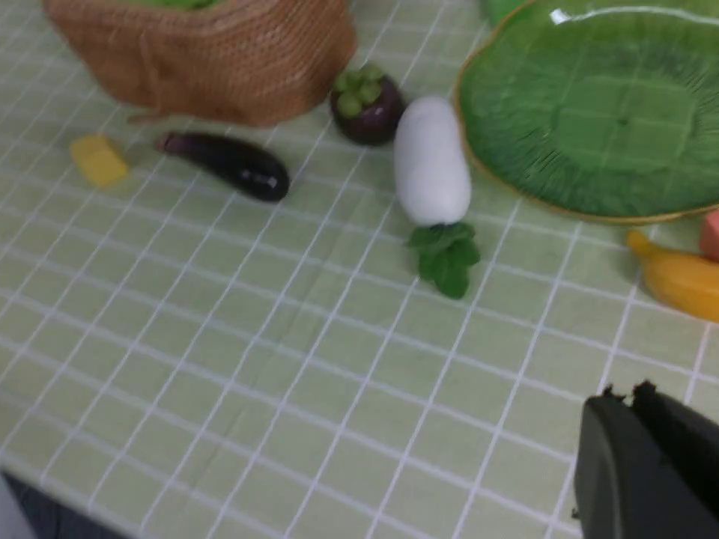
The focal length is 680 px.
Prompt: From the camera, how far is the spot at pixel x=161, y=142?
Response: Estimated at 66 centimeters.

Prompt: What is the distance between the spot at pixel x=571, y=287 and the spot at pixel x=19, y=96, measured point to point?
Response: About 65 centimeters, straight-line.

Prompt: What is the direct line distance between the spot at pixel x=521, y=412 and the spot at pixel x=161, y=142?
Response: Estimated: 43 centimeters.

Prompt: For this image, determine the depth of the spot at pixel x=571, y=287.
Response: Looks like 47 centimeters.

Prompt: Quick sanity check: the spot at pixel x=2, y=85 more than 200 centimeters out from the camera?
Response: No.

Prompt: How far away from the viewer does the spot at pixel x=335, y=215 sit?
Response: That's 56 centimeters.

Prompt: From the camera, how far is the spot at pixel x=521, y=412?
Response: The depth is 43 centimeters.

Prompt: Report the point-to-point distance between the spot at pixel x=431, y=511 and the spot at pixel x=2, y=85.
Response: Roughly 70 centimeters in a straight line.

